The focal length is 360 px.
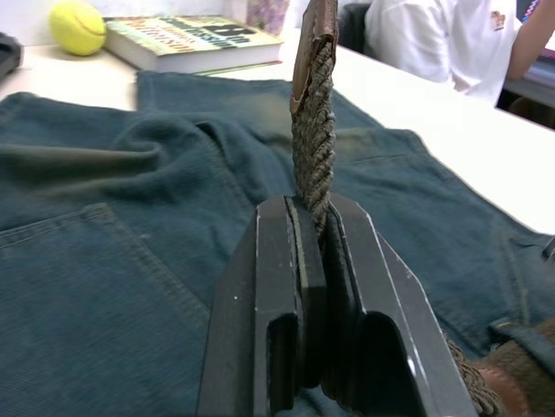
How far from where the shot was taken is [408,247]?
0.282 m

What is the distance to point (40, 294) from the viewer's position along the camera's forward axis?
0.187 metres

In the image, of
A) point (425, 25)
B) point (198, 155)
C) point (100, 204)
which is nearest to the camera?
point (100, 204)

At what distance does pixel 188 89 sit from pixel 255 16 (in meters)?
0.324

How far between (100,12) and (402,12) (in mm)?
680

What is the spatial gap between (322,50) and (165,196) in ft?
0.689

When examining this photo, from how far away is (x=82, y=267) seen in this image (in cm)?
20.5

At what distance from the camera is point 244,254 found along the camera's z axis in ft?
0.222

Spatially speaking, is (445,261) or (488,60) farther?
(488,60)

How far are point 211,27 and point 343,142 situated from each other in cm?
34.8

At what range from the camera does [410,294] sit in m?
0.062

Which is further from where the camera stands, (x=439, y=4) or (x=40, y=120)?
(x=439, y=4)

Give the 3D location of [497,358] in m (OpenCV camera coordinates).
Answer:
(0.117, 0.080, 0.192)

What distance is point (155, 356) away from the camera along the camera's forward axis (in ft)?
0.578

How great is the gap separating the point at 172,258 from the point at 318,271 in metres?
0.178

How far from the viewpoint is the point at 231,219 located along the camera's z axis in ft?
0.874

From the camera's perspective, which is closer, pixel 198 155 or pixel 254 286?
pixel 254 286

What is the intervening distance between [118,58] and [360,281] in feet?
1.781

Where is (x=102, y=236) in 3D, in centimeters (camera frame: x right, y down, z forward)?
(-10.9, 1.7, 22.6)

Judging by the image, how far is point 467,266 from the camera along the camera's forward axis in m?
0.275

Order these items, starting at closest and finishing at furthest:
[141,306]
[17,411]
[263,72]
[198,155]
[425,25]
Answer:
[17,411] < [141,306] < [198,155] < [263,72] < [425,25]

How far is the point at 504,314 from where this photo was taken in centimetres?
23.5

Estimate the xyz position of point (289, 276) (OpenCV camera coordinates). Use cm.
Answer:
(0.2, 1.1, 6.2)
